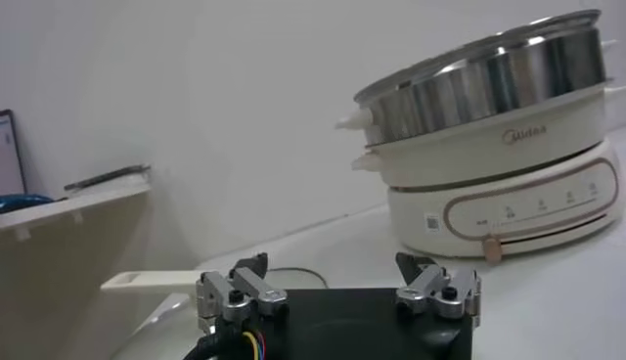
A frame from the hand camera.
- If I'm looking through this camera, how far away is pixel (377, 54)?
A) 72.4 cm
B) 168.9 cm
C) 47.4 cm
D) 110.6 cm
- A)
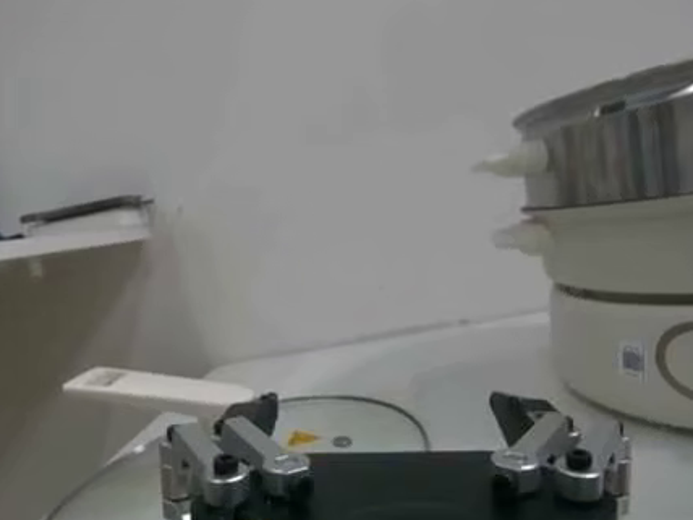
- If I'm looking through this camera, how far away is pixel (148, 136)?
A) 171.3 cm
B) 78.5 cm
- B)
